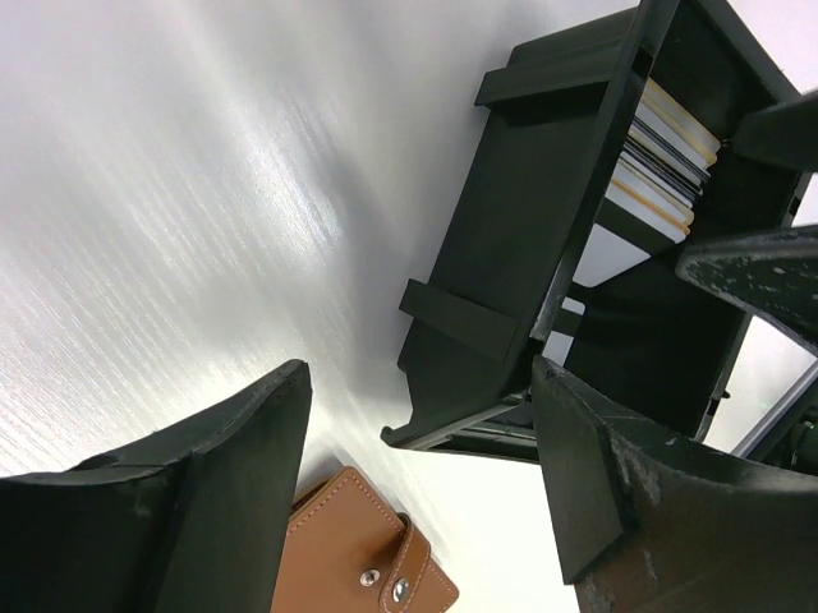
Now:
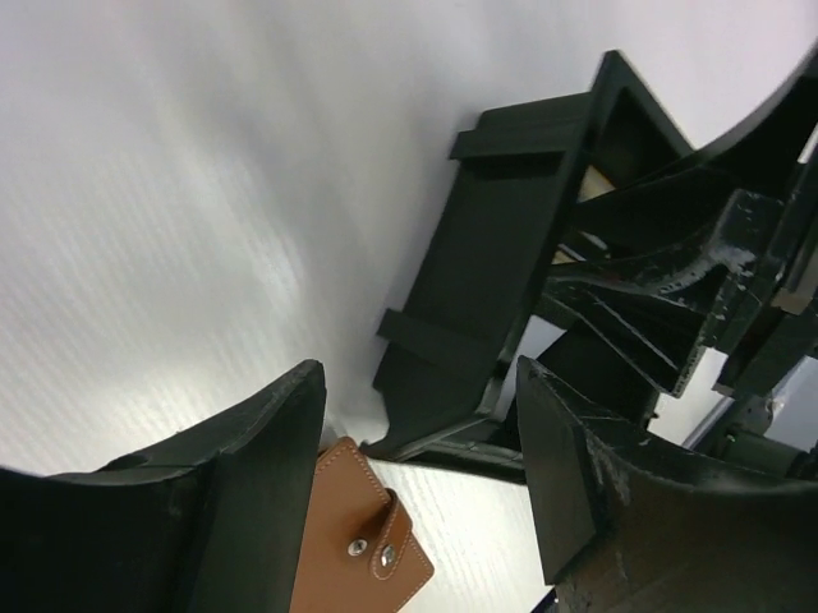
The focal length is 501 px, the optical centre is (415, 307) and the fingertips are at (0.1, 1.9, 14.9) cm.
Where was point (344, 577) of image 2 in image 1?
[356, 607]
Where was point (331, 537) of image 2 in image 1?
[340, 569]
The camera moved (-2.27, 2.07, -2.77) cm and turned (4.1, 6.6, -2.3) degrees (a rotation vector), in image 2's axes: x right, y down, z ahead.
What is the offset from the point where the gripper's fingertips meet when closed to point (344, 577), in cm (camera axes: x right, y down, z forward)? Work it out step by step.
Match in image 1: (356, 607)
Lens distortion: small
With the camera's turn undone = (356, 607) rotated by (-4.1, -6.6, 2.3) degrees = (278, 662)
Parallax in y = 662 − 577 = 85 px
Pixels from centre = 662 − 307 = 355 px
Depth = (focal length × move down − pixels from centre × move ahead) / parallax = (501 × 2.07 − 355 × (-2.77)) / 85 = (1037.07 − (-983.35)) / 85 = 2020.42 / 85 = 23.8 cm
Right of the camera ≈ -3.4 cm
Down from the camera ≈ 13.0 cm
From the fingertips = (right, down, depth) − fingertips = (-3.4, 13.0, 23.8) − (0.1, 1.9, 14.9) = (-3.5, 11.1, 8.9) cm
Between the fingers? no
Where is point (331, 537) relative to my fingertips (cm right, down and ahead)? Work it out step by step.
Match in image 1: (340, 569)
Lens distortion: small
With the camera's turn undone = (340, 569) rotated by (-4.1, -6.6, 2.3) degrees = (263, 620)
Parallax in y = 620 − 537 = 83 px
Pixels from centre = 620 − 307 = 313 px
Depth = (focal length × move down − pixels from centre × move ahead) / parallax = (501 × 2.07 − 313 × (-2.77)) / 83 = (1037.07 − (-867.01)) / 83 = 1904.08 / 83 = 22.9 cm
Right of the camera = (x − centre x) × depth / focal length = (331 − 415) × 22.9 / 501 = -3.8 cm
Down from the camera = (y − centre y) × depth / focal length = (537 − 307) × 22.9 / 501 = 10.5 cm
From the fingertips = (right, down, depth) − fingertips = (-3.8, 10.5, 22.9) − (0.1, 1.9, 14.9) = (-3.9, 8.6, 8.0) cm
Between the fingers? no
